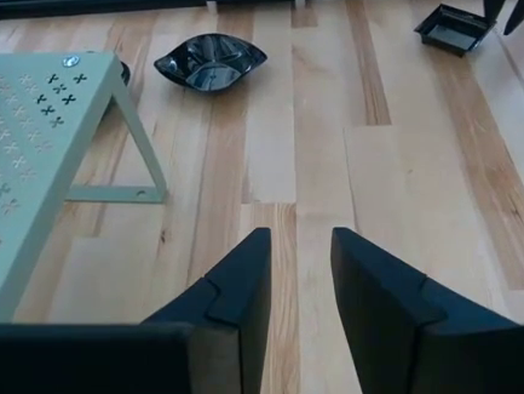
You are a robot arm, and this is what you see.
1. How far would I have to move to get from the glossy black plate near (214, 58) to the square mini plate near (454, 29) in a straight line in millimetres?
Estimated: 254 millimetres.
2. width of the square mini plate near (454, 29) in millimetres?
Probably around 60 millimetres.
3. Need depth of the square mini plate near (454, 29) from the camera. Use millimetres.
The depth is 411 millimetres.
